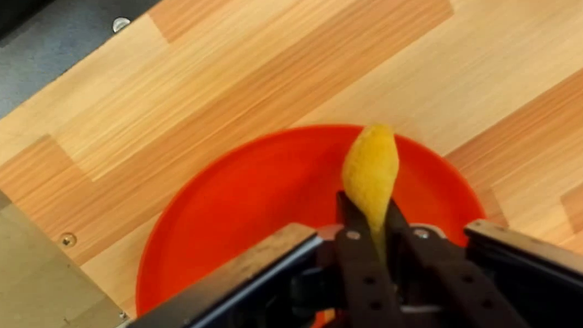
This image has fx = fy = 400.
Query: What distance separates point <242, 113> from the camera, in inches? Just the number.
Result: 7.7
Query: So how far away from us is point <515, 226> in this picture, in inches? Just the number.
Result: 9.1
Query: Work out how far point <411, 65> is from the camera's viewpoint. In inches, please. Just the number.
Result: 7.7
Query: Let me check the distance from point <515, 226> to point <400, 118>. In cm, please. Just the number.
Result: 9.9
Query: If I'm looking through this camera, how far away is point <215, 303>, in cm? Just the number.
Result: 9.4
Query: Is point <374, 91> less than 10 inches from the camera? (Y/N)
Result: Y
